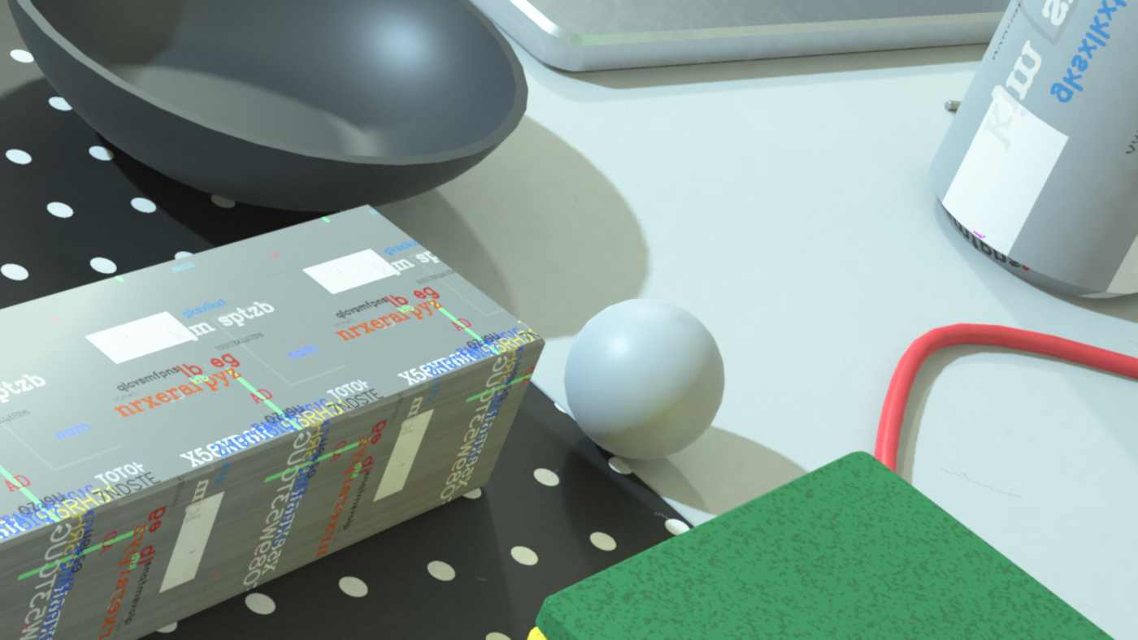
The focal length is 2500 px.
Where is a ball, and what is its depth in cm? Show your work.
Location: (644, 378)
Opposite edges: (633, 458), (655, 300)
Apparent span = sqrt((655 - 633)^2 + (458 - 300)^2) = 160 px
True span ≈ 3.3 cm
Depth = focal length * true span / apparent span = 2500 * 3.3 / 160 = 51.6 cm
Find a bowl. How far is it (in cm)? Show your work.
Location: (285, 91)
Opposite edges: (70, 105), (526, 105)
Apparent span = 526 - 70 = 456 px
True span ≈ 10.4 cm
Depth = focal length * true span / apparent span = 2500 * 10.4 / 456 = 57.0 cm
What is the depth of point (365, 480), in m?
0.455
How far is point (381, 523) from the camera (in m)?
0.471
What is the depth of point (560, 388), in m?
0.537
